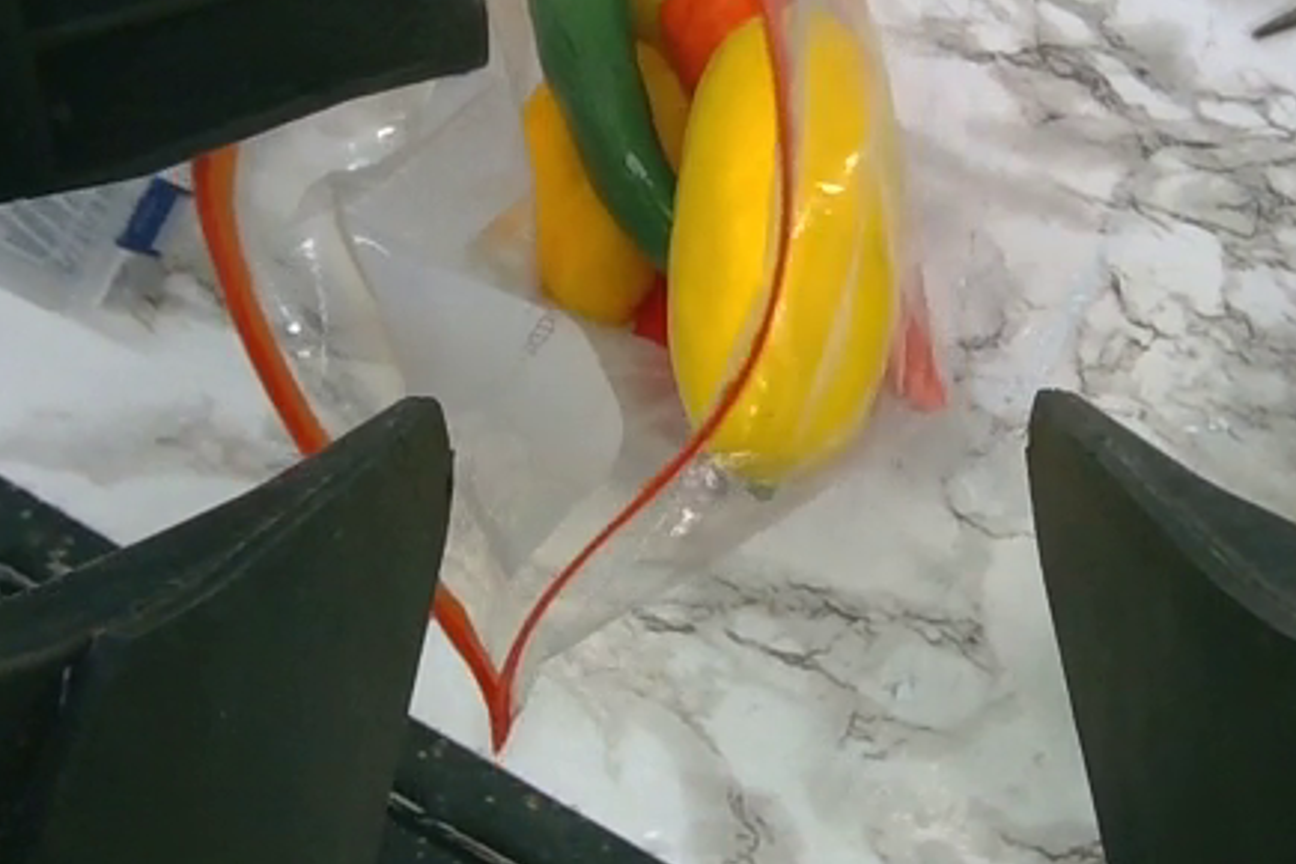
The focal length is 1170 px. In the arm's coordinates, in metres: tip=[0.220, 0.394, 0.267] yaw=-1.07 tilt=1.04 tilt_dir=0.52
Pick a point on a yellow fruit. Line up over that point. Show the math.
Yellow fruit: pixel (811, 388)
Spot straight below the gripper: (771, 442)
Error right in the picture ≈ 0.009 m
Error up in the picture ≈ 0.011 m
Picture right, in the arm's axes = (cos(yaw), sin(yaw)) = (cos(-1.07), sin(-1.07)) = (0.480, -0.877)
Picture up, in the arm's axes = (-sin(yaw), cos(yaw)) = (0.877, 0.480)
Move = error right × picture right + error up × picture up = 0.009 × (0.480, -0.877) + 0.011 × (0.877, 0.480) = (0.014, -0.003) m
Goal = tip + move = (0.220, 0.394) + (0.014, -0.003) = (0.234, 0.391) m
Length of the move = √(0.014² + (-0.003)²) = 0.014 m
Lined up before moving (within 0.02 m)? 0.014 < 0.02, so yes
